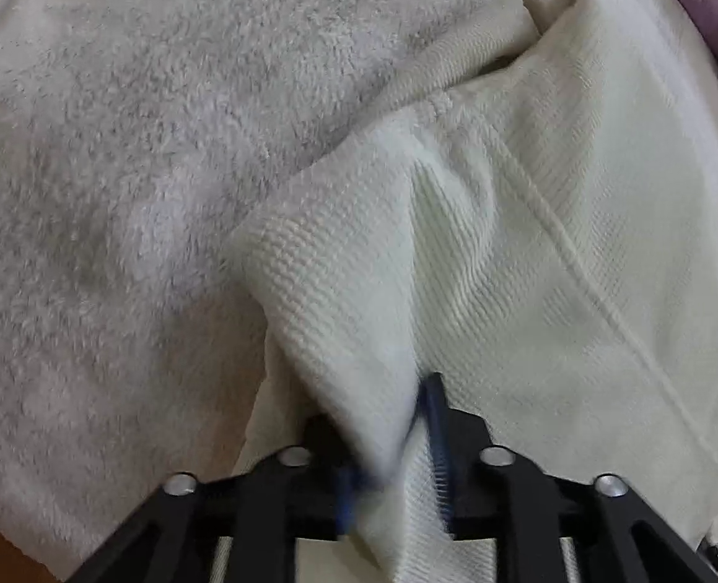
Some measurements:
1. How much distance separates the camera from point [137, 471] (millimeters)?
Around 104 millimeters
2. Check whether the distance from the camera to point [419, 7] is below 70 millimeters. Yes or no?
No
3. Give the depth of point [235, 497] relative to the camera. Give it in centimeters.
Around 7.0 centimeters
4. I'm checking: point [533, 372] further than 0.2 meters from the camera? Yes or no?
No
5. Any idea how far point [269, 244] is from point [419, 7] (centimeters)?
Around 14.6 centimeters
